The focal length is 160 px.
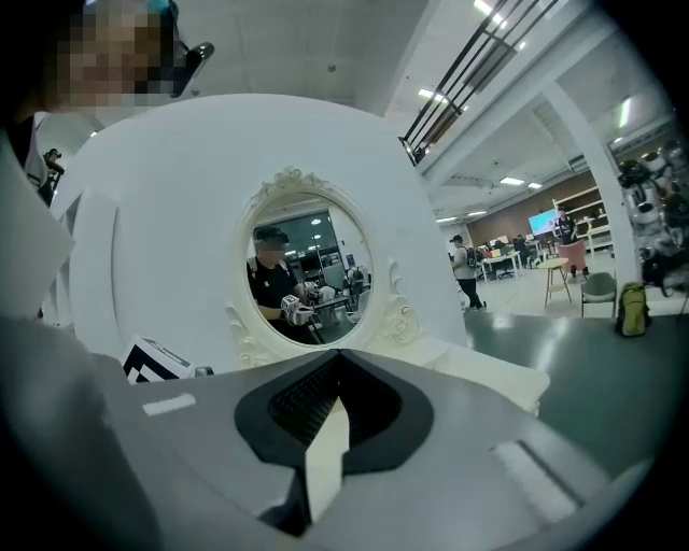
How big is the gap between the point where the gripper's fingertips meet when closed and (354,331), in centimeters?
47.8

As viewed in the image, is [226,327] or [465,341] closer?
[226,327]

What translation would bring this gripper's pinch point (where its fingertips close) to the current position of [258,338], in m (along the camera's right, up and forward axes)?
(-0.260, -0.166, 0.366)

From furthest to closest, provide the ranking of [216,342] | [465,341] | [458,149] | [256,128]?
[458,149], [465,341], [256,128], [216,342]

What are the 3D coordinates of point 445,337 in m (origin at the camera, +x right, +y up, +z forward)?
(0.466, -0.299, 0.631)

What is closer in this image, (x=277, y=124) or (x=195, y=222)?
(x=195, y=222)

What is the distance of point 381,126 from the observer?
2.432 ft

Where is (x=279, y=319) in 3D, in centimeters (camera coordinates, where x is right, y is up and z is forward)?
(-21.7, -16.9, 53.8)

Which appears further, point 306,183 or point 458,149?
point 458,149

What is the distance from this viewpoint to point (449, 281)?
0.686 metres

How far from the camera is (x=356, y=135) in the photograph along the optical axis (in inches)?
26.53

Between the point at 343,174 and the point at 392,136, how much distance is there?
19.09 inches

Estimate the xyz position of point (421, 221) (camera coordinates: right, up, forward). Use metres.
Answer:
(0.367, 0.228, 0.687)

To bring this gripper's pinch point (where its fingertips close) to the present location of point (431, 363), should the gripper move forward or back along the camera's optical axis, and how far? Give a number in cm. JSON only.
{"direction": "forward", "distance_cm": 32.0}

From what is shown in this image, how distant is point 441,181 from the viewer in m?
2.387

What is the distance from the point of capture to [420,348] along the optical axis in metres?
0.510

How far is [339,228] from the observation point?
609 mm

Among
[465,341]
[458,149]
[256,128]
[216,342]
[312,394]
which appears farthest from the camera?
[458,149]

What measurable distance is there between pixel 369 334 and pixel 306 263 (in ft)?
1.103

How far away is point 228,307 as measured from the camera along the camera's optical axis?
0.464 meters

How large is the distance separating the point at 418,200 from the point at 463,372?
730 millimetres

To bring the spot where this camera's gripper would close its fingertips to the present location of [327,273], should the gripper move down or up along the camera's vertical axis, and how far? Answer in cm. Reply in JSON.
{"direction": "up", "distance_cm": 4.2}

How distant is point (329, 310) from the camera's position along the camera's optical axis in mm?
581

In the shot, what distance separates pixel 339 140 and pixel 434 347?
941 mm

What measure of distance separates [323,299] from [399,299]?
0.906 feet

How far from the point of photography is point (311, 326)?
56.1cm

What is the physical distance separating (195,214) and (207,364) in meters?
0.572
